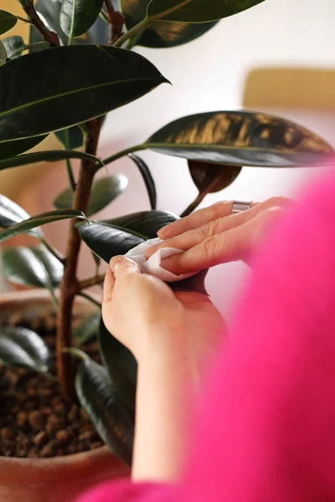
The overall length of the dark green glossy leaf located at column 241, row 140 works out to 15.5 cm.
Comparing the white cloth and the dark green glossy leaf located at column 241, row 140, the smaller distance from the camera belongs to the white cloth.
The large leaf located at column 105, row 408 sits 82.5 cm from the camera.
